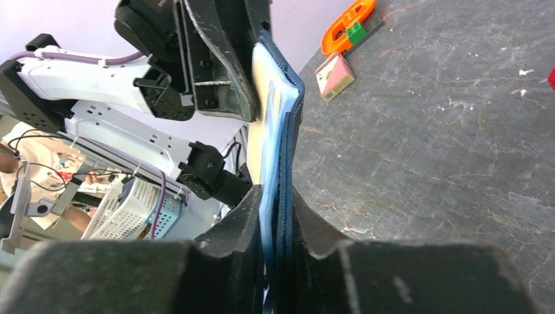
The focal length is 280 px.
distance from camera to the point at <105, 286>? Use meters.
0.031 metres.

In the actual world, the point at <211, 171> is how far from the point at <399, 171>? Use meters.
0.330 metres.

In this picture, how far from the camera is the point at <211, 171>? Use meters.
0.525 metres.

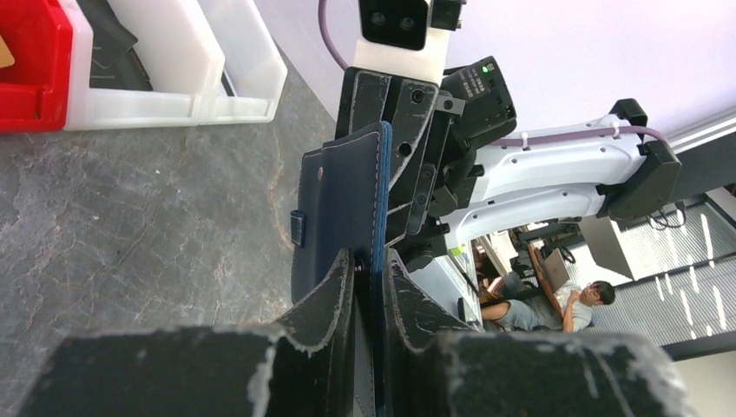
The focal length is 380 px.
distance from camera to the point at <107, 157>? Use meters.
0.293 metres.

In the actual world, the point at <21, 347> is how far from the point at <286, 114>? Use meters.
0.424 metres.

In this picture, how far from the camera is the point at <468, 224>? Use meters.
0.461 metres.

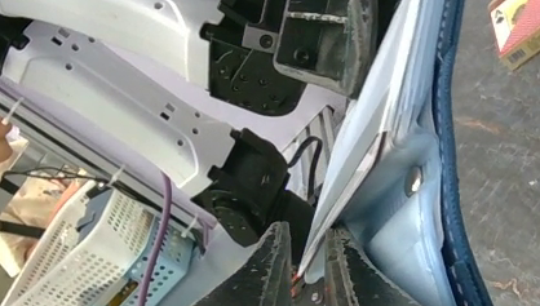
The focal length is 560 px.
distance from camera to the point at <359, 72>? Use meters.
0.167 metres.

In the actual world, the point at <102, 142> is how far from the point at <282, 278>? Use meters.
0.809 metres.

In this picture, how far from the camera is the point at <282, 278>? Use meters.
0.106 metres.

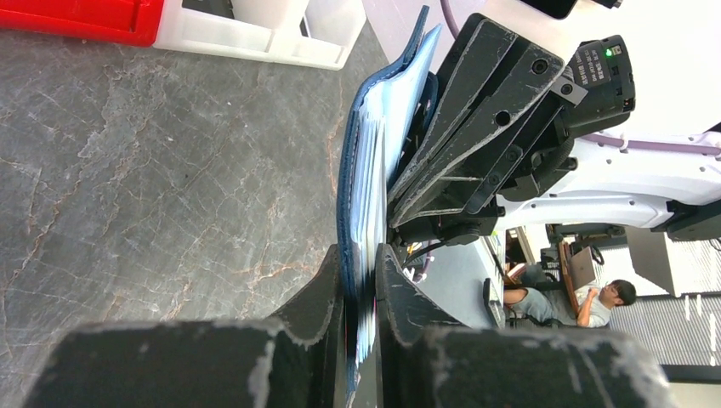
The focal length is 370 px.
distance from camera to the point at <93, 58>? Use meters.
0.234 metres.

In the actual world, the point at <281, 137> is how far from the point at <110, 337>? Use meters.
0.354 metres.

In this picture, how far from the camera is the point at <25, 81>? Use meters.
0.202 metres.

